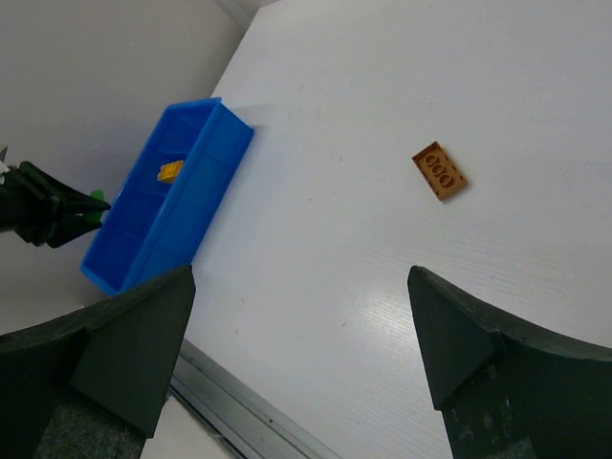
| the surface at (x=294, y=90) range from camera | 63.2 centimeters |
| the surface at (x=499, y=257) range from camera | 32.0 centimeters |
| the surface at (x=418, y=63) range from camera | 48.0 centimeters |
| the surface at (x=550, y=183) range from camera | 32.1 centimeters |
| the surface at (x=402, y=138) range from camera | 44.4 centimeters |
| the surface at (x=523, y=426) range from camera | 6.8 centimeters |
